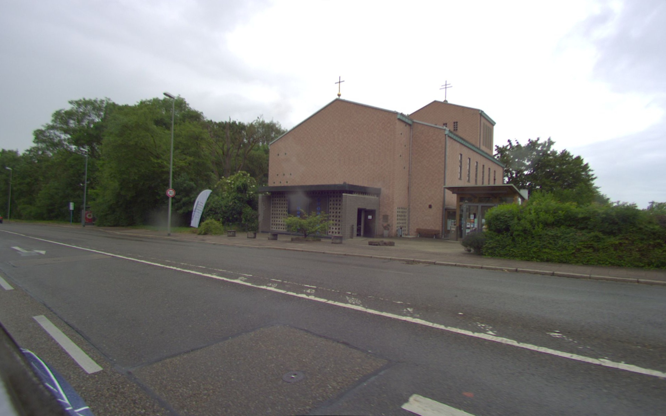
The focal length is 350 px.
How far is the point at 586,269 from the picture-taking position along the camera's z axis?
33.6ft

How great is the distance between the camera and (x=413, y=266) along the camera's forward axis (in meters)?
10.8

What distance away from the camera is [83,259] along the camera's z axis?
36.9 ft

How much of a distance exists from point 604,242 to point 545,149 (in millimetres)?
49463

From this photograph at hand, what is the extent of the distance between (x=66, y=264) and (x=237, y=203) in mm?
21169

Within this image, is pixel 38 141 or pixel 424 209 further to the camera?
pixel 38 141

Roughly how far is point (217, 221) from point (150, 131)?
461 inches

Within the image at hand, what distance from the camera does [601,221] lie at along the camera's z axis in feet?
37.0

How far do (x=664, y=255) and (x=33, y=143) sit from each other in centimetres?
7988

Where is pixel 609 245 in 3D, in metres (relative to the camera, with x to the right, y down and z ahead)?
(9.10, 1.23, 11.18)

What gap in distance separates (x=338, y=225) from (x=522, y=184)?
1570 inches

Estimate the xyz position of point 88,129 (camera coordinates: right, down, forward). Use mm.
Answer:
(-39635, -12567, 57462)

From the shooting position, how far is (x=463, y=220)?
87.7ft

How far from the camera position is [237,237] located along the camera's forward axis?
24.9m

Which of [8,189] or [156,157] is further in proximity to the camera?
[8,189]

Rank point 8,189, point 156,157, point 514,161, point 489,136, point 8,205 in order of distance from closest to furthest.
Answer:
point 156,157 → point 489,136 → point 514,161 → point 8,189 → point 8,205

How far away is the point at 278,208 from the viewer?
30.6 metres

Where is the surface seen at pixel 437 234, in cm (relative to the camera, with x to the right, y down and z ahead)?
(887, 218, 2787)

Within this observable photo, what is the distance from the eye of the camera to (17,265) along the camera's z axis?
1005 centimetres

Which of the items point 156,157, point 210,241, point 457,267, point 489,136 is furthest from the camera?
point 489,136

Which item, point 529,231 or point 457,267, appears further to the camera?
point 529,231

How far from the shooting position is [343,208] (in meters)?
24.8

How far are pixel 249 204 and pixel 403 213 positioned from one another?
600 inches
